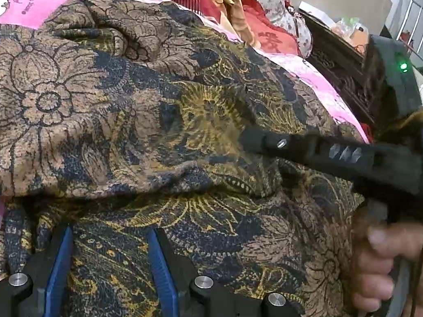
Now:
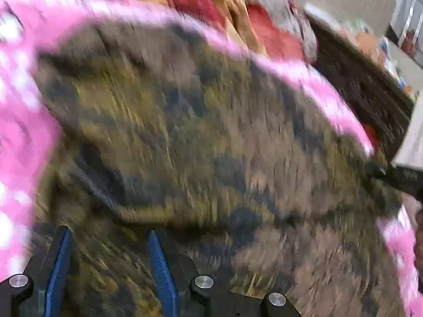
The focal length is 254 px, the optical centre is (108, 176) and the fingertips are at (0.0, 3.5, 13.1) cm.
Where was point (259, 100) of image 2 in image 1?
[259, 86]
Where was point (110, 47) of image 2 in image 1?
[101, 23]
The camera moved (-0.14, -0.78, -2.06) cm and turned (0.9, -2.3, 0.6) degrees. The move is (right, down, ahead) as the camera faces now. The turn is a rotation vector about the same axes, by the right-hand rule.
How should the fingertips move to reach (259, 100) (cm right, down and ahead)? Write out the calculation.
Match in image 1: (259, 86)
Lens distortion: too large to triangulate
Depth by eye: about 24.8 cm
Right of the camera: about 17.6 cm
Down from the camera: about -8.8 cm
Offset = (right, down, depth) - fingertips = (17.6, -8.8, 24.8) - (0.0, 3.5, 13.1) = (17.6, -12.3, 11.7) cm
If I closed now, would that point be between the fingertips? no
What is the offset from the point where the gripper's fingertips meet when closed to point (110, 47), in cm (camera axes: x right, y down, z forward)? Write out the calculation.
Match in image 1: (101, 23)
Lens distortion: too large to triangulate
Depth by eye: about 22.0 cm
Right of the camera: about 0.1 cm
Down from the camera: about -12.3 cm
Offset = (right, down, depth) - fingertips = (0.1, -12.3, 22.0) - (0.0, 3.5, 13.1) = (0.1, -15.8, 8.9) cm
If I closed now, would that point be between the fingertips? no
